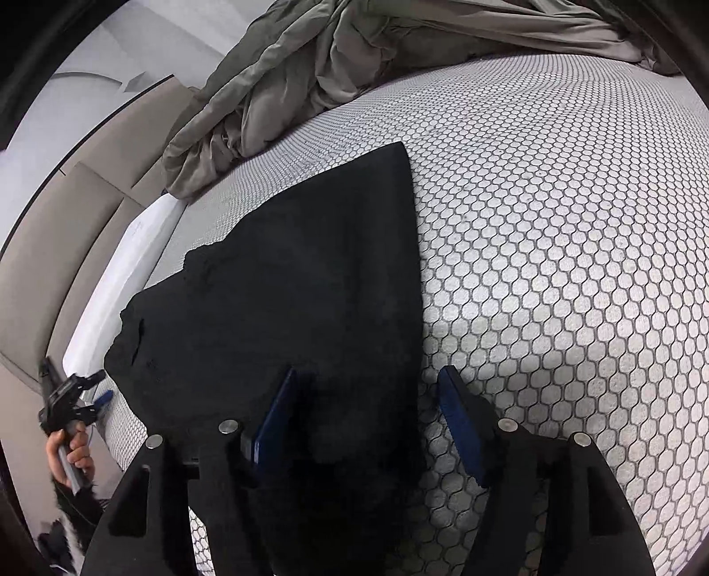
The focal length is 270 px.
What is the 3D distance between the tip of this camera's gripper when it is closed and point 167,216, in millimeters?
927

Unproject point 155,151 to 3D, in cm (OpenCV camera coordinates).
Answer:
(-113.8, -80.5, 101.3)

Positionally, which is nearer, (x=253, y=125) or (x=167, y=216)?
(x=253, y=125)

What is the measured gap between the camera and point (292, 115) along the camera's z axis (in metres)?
0.499

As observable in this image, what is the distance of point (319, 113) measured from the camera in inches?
19.64

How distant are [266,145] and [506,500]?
2.314 ft

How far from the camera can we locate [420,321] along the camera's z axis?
0.495ft

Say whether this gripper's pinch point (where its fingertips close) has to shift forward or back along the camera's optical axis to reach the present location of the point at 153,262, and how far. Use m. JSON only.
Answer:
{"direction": "forward", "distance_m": 0.534}

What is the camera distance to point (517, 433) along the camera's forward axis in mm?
64

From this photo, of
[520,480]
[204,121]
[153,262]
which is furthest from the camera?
[153,262]

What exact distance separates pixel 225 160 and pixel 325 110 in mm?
286

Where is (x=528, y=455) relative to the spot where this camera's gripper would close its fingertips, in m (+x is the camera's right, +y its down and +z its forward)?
(0.044, 0.006, -0.076)

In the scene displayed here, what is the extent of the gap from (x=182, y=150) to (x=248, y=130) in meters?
0.220

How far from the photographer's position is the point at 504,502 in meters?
0.041

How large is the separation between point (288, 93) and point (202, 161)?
12.05 inches

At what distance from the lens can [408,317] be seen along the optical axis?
0.499ft

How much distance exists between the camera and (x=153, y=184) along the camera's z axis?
101.4 cm

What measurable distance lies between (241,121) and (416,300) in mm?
604

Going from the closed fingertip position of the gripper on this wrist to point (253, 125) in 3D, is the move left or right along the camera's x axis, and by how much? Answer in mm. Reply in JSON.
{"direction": "left", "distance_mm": 243}

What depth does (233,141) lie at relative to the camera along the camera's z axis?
1.705 ft

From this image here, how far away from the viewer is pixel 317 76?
1.344 feet

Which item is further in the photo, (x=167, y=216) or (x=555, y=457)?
(x=167, y=216)

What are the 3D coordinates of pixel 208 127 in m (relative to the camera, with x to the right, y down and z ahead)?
(-0.361, -0.401, 0.474)

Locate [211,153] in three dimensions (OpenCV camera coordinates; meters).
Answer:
(-0.379, -0.364, 0.540)

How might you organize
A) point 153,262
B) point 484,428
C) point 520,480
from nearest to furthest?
point 520,480, point 484,428, point 153,262

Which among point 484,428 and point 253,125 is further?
point 253,125

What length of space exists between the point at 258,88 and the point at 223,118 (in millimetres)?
119
